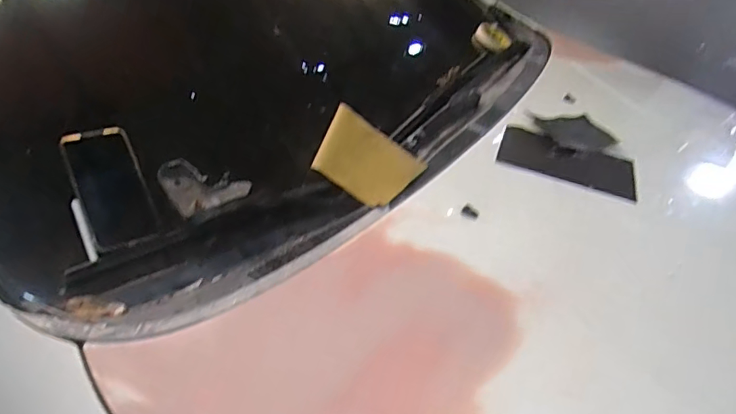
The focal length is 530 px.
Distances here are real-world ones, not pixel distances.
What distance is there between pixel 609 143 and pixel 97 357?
86.8 centimetres

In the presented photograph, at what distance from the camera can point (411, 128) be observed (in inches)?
36.99

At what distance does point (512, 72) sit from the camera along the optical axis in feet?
4.142

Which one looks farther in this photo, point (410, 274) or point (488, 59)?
point (488, 59)

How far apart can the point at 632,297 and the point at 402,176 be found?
0.359 metres

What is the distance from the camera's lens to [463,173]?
83.7cm

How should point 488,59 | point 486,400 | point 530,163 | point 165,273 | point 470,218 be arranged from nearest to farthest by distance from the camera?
point 486,400 < point 165,273 < point 470,218 < point 530,163 < point 488,59

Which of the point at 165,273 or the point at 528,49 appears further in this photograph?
the point at 528,49

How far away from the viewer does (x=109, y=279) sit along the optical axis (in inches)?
24.30

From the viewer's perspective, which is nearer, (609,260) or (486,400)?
(486,400)

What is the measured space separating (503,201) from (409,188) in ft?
0.462

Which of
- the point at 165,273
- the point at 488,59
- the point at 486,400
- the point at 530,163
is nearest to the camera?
the point at 486,400

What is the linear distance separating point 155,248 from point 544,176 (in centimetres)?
58.5

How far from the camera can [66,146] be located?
670 mm

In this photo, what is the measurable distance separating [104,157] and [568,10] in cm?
235.9

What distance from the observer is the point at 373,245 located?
0.691 metres

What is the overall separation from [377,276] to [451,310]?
0.322ft

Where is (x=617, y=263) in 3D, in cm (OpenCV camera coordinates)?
(32.8, 7.4, 69.1)

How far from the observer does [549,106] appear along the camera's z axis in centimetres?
106.7

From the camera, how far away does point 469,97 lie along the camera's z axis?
1111 mm

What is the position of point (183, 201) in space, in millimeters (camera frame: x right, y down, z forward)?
(-240, -7, 686)

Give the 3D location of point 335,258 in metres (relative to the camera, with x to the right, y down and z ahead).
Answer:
(-0.041, 0.065, 0.667)

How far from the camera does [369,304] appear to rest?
23.89 inches
